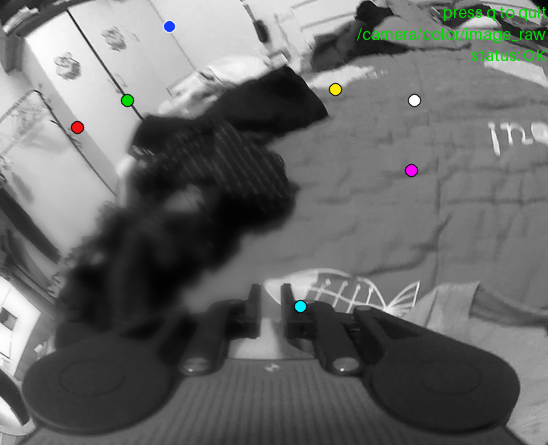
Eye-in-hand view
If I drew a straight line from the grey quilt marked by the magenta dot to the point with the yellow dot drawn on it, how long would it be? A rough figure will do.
399 millimetres
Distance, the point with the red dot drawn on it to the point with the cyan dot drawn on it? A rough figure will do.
1995 millimetres
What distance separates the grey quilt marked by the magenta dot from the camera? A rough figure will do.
263 millimetres
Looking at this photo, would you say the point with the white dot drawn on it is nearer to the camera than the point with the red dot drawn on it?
Yes
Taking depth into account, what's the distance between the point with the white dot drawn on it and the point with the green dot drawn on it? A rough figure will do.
1902 millimetres
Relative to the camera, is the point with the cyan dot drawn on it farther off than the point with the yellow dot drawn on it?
No
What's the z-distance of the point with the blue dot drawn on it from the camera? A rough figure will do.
1617 millimetres
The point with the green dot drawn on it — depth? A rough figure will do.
1509 millimetres
